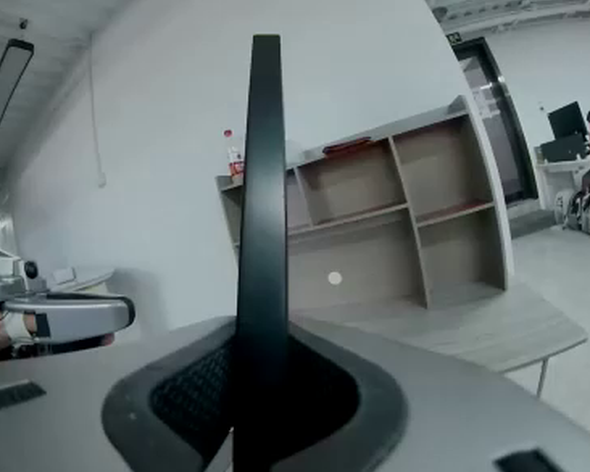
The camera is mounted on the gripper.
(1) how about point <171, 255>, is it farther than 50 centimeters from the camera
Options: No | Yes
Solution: Yes
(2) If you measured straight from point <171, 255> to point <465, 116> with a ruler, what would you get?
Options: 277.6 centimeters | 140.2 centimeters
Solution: 140.2 centimeters
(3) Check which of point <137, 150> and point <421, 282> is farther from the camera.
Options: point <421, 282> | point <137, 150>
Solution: point <137, 150>
